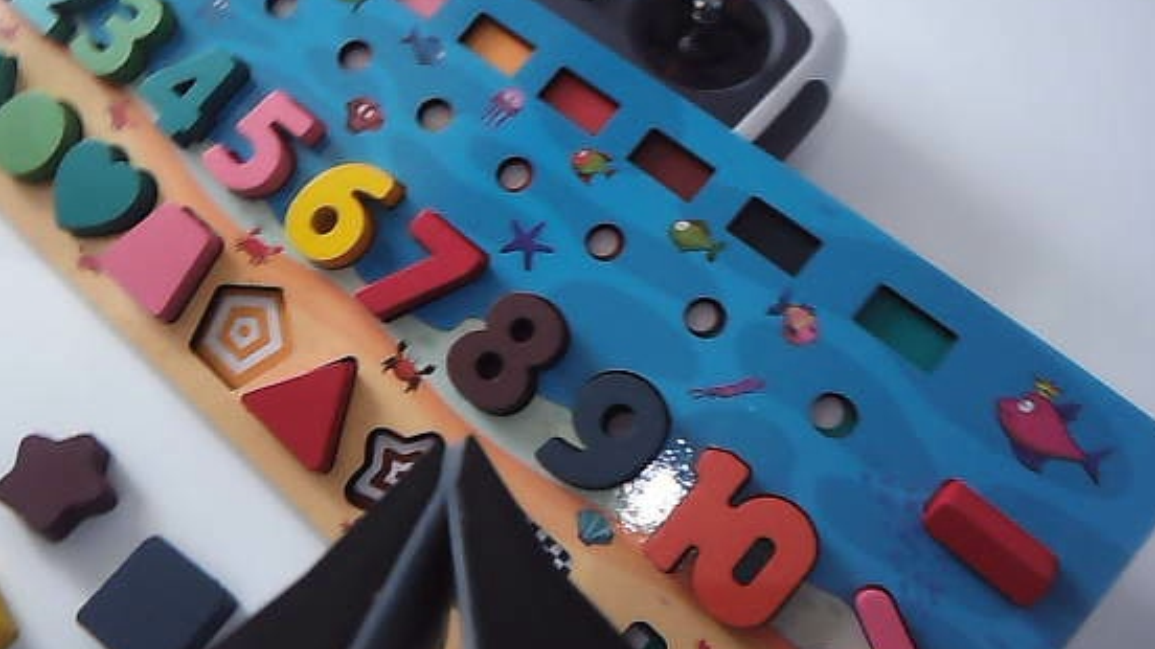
Q: Suppose the image is mirrored so that its left and right trade places. Is the dark navy cube at (155, 612) then on the right or left side?
A: right
Q: Is the star cut-out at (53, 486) neither left of the centre nor in the exact middle of the photo?
A: no
Q: Would a small pan to the left move the star cut-out closer to the edge of the picture?
A: no
